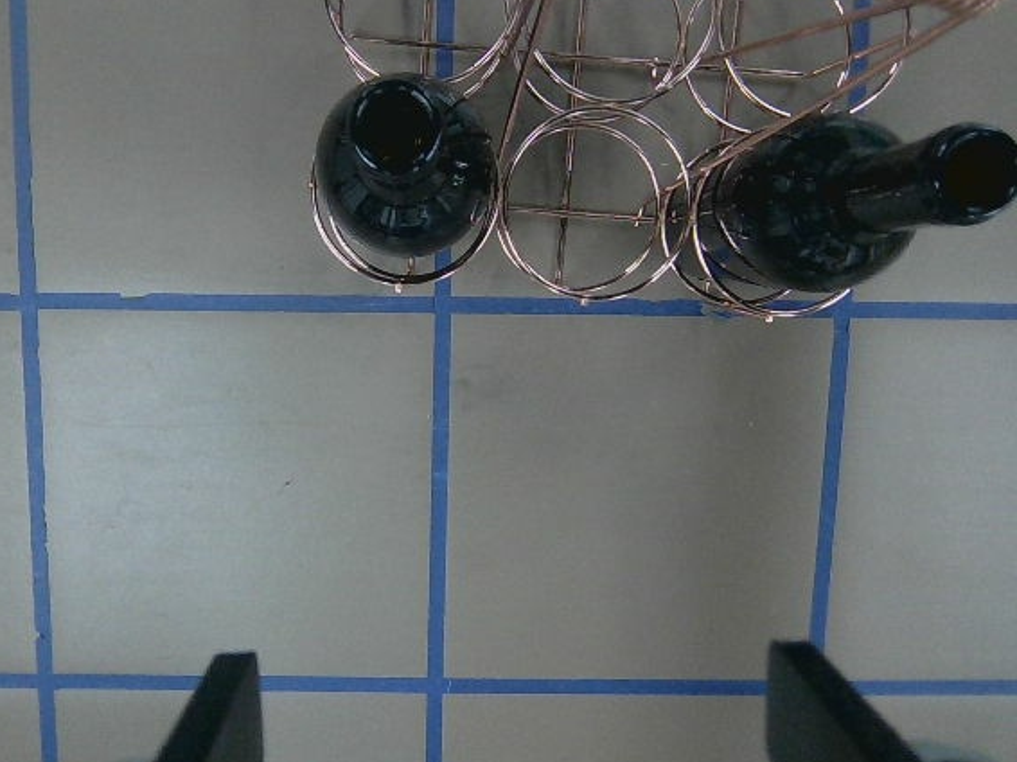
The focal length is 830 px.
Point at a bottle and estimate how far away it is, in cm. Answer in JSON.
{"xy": [403, 160], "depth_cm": 23.4}
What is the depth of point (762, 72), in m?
0.47
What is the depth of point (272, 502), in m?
0.51
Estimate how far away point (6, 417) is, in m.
0.50
